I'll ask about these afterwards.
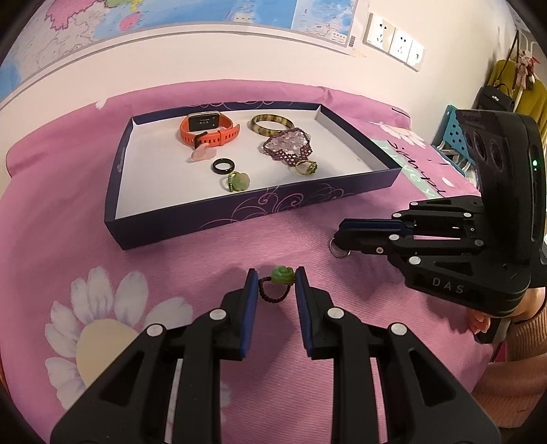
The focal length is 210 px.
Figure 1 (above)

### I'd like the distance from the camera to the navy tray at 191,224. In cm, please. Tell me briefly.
14.0 centimetres or so.

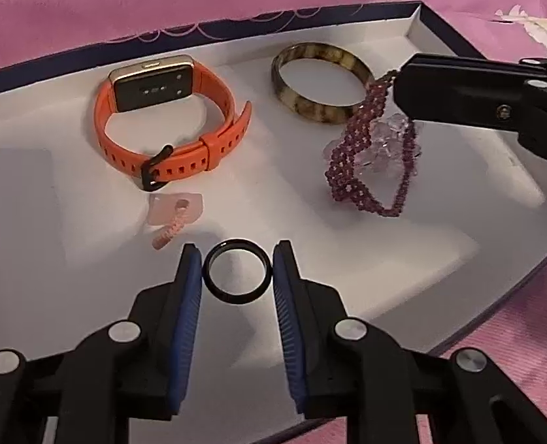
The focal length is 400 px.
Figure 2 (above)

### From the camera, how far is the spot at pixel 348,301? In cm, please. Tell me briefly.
Somewhere near 15.8 centimetres.

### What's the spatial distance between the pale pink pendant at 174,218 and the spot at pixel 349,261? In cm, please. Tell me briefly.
Around 7.4 centimetres, point to point.

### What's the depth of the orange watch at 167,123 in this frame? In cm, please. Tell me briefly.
Somewhere near 18.8 centimetres.

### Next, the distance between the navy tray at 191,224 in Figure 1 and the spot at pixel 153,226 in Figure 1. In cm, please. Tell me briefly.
Just about 2.8 centimetres.

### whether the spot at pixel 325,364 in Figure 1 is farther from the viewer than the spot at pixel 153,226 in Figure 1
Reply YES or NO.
NO

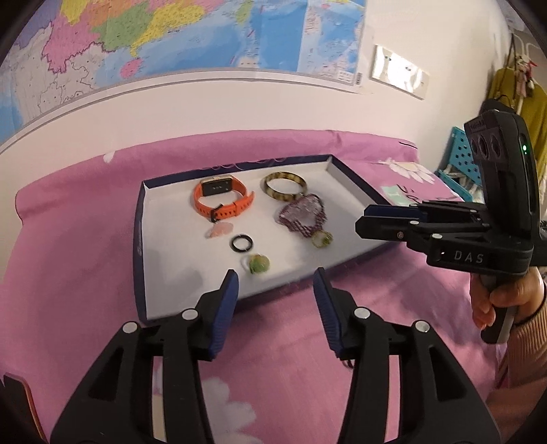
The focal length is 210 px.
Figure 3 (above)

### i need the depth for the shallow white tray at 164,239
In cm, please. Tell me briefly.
Roughly 20.3 centimetres.

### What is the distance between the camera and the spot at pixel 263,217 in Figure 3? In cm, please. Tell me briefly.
About 24.8 centimetres from the camera.

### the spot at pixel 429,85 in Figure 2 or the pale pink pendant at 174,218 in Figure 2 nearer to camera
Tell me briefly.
The nearer one is the spot at pixel 429,85 in Figure 2.

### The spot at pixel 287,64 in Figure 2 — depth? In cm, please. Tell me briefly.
Around 22.7 centimetres.

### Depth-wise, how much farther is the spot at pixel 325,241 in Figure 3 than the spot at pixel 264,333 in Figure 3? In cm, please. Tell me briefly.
7.3 centimetres behind.

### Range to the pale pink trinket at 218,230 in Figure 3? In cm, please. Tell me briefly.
21.8 centimetres.

